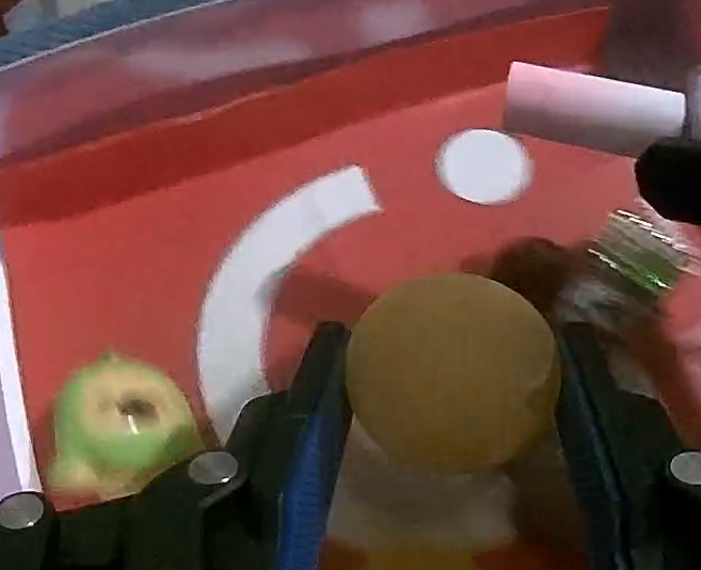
**Question:** As seen in the photo, which lies farther from the camera: pixel [29, 204] or pixel [284, 527]? Answer in a sentence.
**Answer:** Pixel [29, 204] is the more distant one.

**Question:** Please identify which of pixel [205, 511] and pixel [663, 26] is nearest the camera. Tell me briefly.
**Answer:** pixel [205, 511]

**Question:** From where this photo was taken, how far away is pixel [228, 176]? Answer in a sentence.
**Answer:** I'd say 23.5 centimetres.

**Question:** Estimate, in the real 3D scene, the distance from pixel [663, 26] to pixel [205, 511]. Tell me briefly.
**Answer:** Around 26.0 centimetres.

**Question:** Pixel [29, 204] and pixel [228, 176]: distance? Tell me briefly.
**Answer:** ~7.5 centimetres

**Question:** Where along the depth axis is pixel [539, 534], counting from the camera? Answer in a sentence.
**Answer:** Pixel [539, 534] sits about 17.5 centimetres away.

**Question:** Depth reading at pixel [625, 279]? Answer in a sentence.
**Answer:** I'd estimate 18.7 centimetres.

